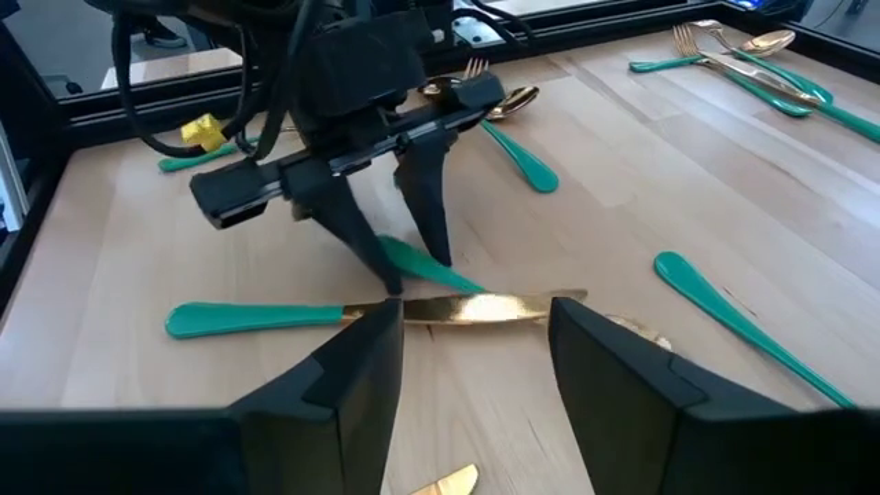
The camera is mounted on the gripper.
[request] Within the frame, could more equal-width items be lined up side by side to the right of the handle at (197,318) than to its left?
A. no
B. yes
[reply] B
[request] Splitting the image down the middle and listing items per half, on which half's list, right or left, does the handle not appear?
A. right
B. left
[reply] A
